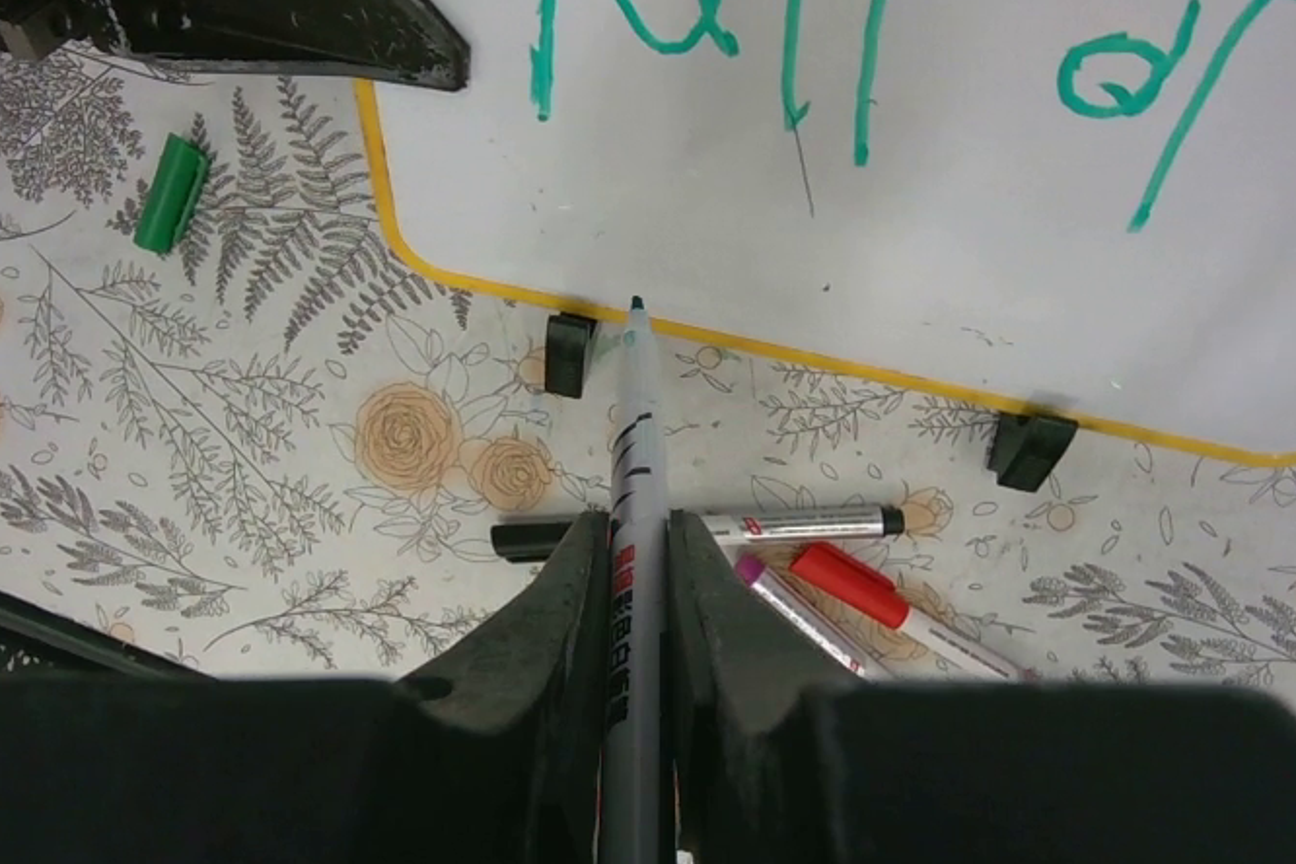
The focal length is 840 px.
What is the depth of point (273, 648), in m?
0.32
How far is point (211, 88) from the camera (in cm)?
30.2
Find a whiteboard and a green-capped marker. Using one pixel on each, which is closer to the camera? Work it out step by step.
Whiteboard: at (1223, 88), depth ~ 18.9 cm
Green-capped marker: at (180, 176), depth ~ 29.7 cm
Compare the depths: 18.9 < 29.7
Closer: whiteboard
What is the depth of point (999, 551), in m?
0.29
